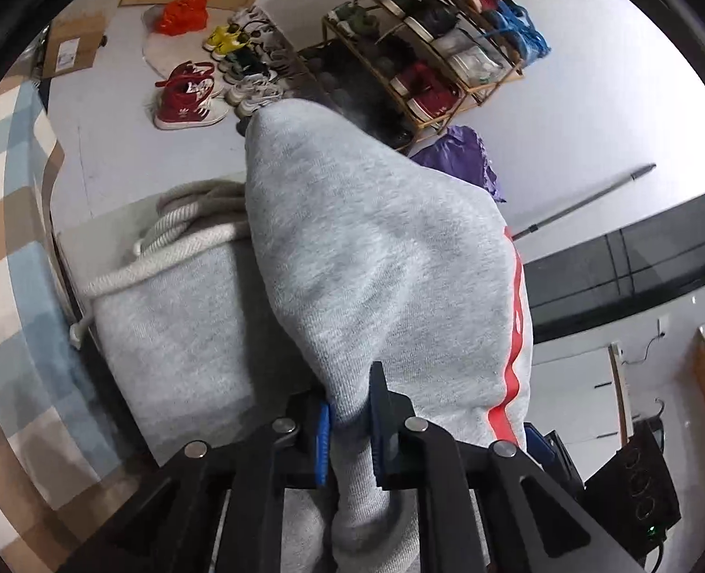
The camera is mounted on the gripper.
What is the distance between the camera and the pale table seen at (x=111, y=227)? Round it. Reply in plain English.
Roughly 13 cm.
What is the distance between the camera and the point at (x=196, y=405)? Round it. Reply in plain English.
Roughly 10 cm.
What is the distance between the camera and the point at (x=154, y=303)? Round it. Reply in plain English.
Roughly 10 cm.
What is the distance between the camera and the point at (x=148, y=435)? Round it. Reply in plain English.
Roughly 9 cm.
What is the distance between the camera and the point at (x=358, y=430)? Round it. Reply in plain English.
Roughly 9 cm.
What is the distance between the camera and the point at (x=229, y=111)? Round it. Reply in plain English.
Roughly 66 cm.
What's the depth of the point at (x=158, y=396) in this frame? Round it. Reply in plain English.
Roughly 9 cm.
